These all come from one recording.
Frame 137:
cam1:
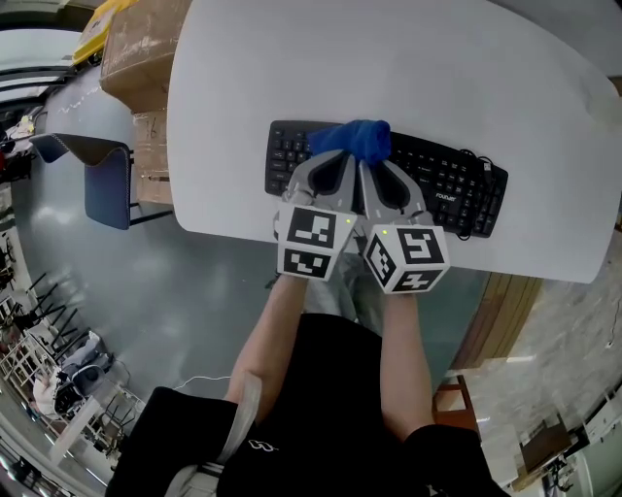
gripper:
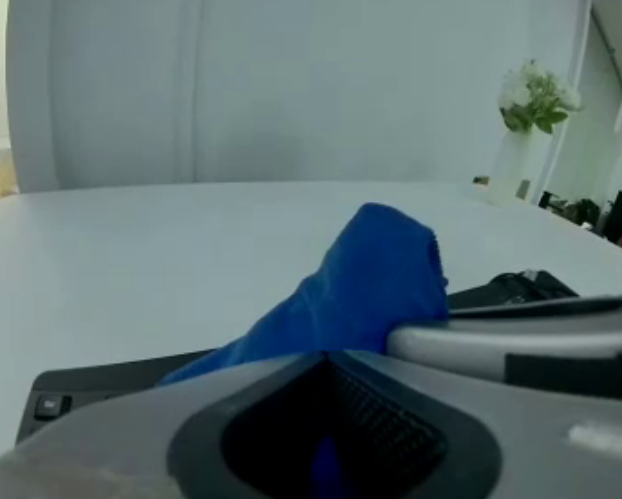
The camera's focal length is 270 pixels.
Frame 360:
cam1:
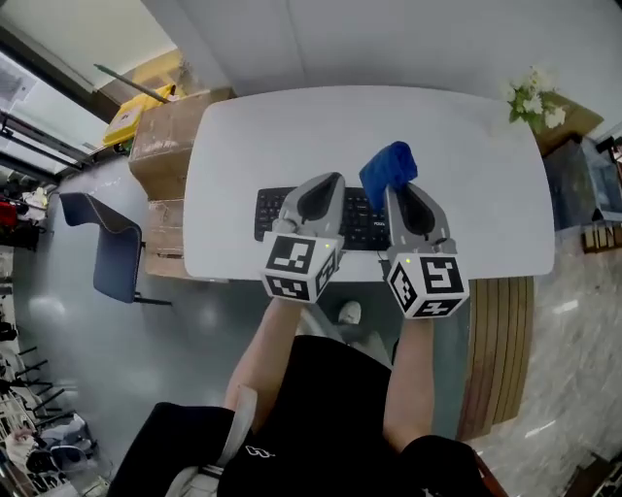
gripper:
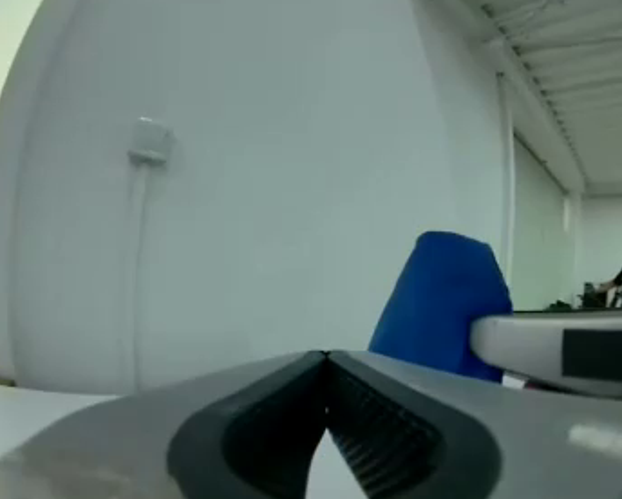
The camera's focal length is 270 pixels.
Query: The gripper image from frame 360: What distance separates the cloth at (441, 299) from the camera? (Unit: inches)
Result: 5.3 in
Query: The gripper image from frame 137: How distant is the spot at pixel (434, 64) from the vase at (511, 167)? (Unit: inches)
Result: 15.7 in
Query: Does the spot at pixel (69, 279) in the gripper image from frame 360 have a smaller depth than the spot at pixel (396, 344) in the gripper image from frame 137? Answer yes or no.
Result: No
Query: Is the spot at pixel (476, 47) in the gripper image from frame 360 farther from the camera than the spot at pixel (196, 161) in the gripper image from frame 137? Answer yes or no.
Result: Yes
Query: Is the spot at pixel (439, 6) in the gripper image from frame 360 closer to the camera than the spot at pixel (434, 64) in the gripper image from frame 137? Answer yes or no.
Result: No
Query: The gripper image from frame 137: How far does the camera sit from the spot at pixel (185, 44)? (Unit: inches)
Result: 15.9 in
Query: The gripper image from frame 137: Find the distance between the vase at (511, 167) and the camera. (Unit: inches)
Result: 19.3 in
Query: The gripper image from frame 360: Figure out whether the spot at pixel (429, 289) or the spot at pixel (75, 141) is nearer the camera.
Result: The spot at pixel (429, 289)
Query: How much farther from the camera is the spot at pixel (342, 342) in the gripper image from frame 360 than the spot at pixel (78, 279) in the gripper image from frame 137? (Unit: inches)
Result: 25.7 in
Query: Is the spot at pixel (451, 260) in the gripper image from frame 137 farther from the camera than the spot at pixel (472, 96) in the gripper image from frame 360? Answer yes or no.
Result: No
